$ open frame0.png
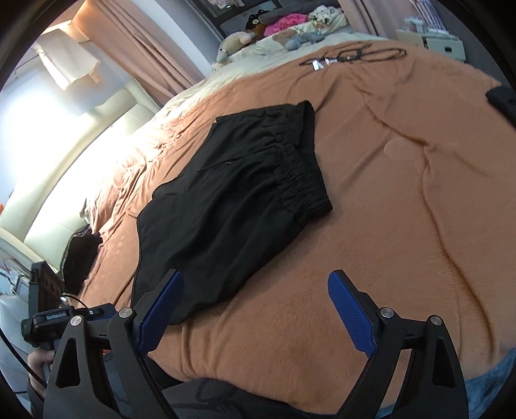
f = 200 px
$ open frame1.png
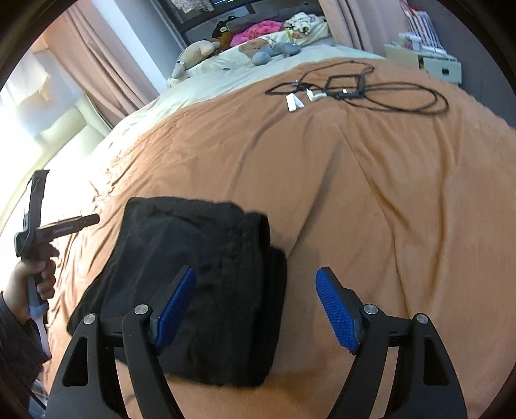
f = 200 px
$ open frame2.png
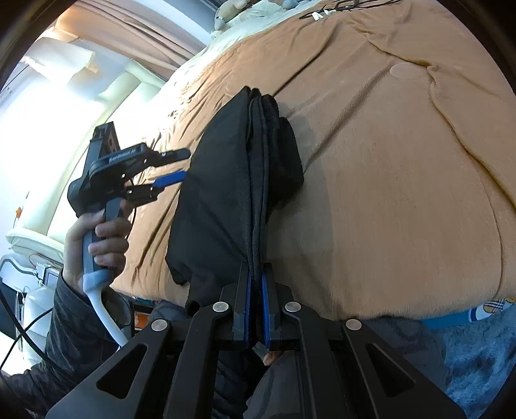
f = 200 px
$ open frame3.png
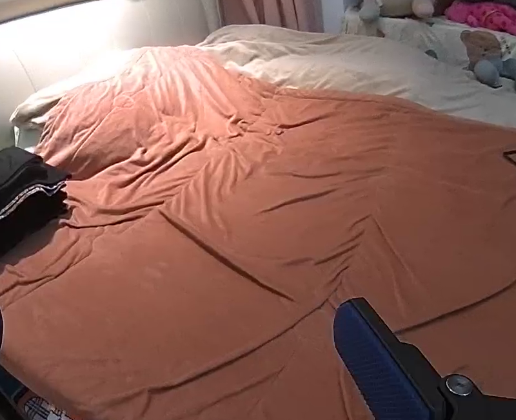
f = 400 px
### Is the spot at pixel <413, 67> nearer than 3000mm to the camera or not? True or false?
true

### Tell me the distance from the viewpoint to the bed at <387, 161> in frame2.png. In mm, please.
166

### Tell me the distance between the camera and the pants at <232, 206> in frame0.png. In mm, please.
232

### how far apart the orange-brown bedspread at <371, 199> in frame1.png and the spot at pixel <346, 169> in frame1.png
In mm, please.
51

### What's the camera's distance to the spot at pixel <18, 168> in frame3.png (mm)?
665

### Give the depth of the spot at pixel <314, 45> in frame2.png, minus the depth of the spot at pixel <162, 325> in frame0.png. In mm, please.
243

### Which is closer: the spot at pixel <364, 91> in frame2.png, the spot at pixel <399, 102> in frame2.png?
spot at pixel <399, 102> in frame2.png

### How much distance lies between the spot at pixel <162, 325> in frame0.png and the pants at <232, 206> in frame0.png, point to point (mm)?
167

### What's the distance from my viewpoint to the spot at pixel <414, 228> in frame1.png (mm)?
149

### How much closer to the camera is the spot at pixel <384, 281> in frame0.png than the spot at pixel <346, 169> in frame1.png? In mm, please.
87

